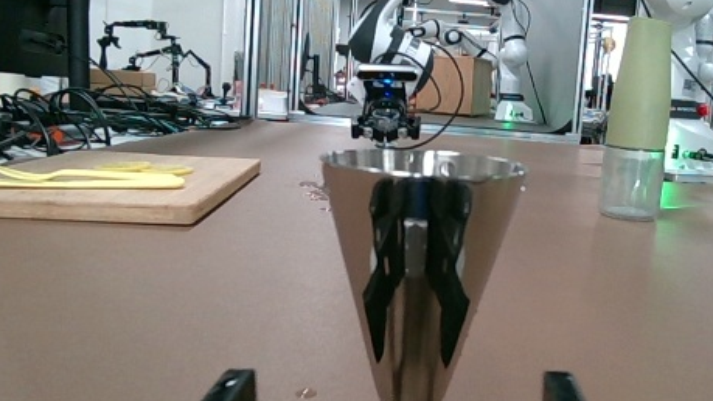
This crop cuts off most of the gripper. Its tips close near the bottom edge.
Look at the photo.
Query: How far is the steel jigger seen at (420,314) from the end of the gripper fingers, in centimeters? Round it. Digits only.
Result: 5
